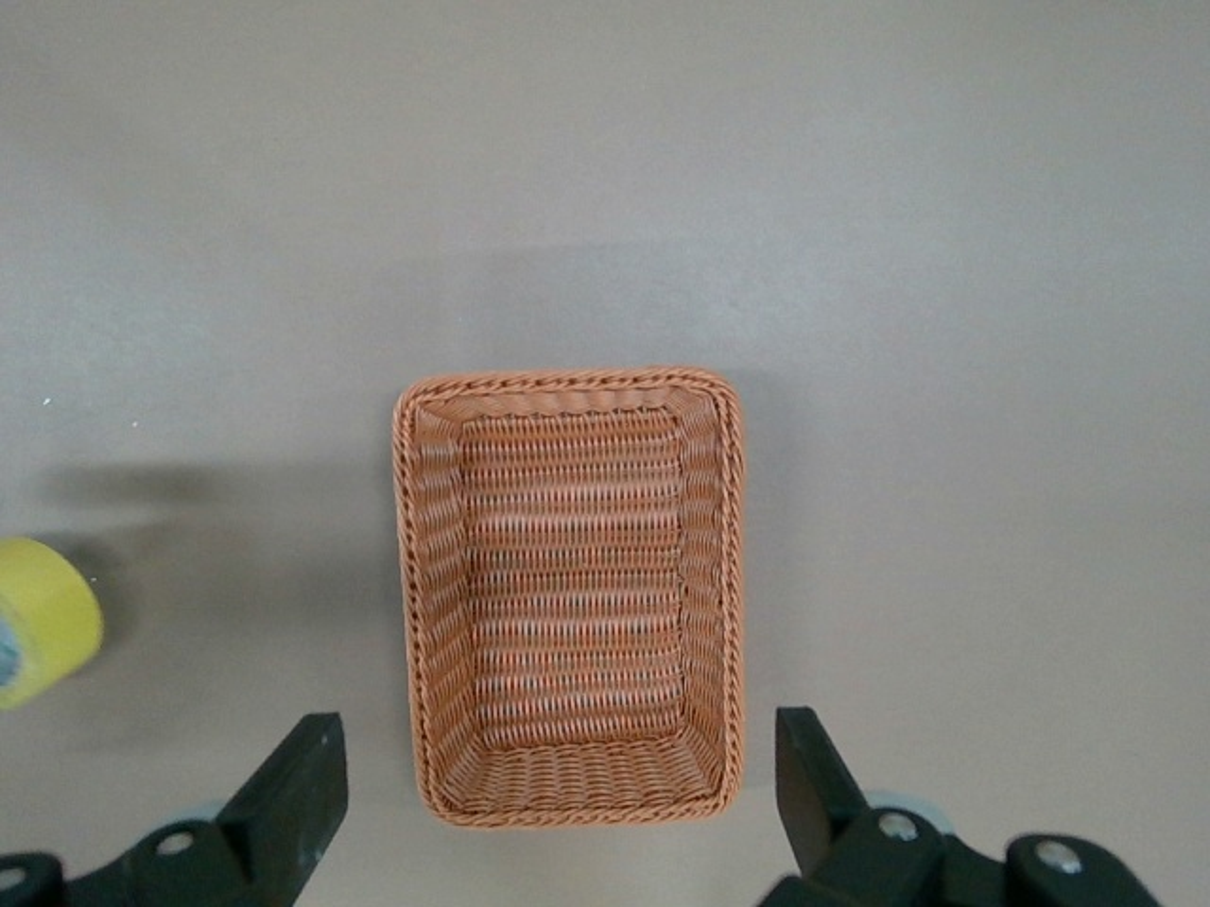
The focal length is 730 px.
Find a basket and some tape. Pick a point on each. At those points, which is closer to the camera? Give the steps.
Basket: pixel (570, 499), depth ≈ 56.9 cm
Tape: pixel (51, 622), depth ≈ 49.1 cm
Depths: 49.1 < 56.9
Closer to the camera: tape
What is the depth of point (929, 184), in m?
0.544
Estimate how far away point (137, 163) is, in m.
0.542
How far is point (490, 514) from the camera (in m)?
0.571
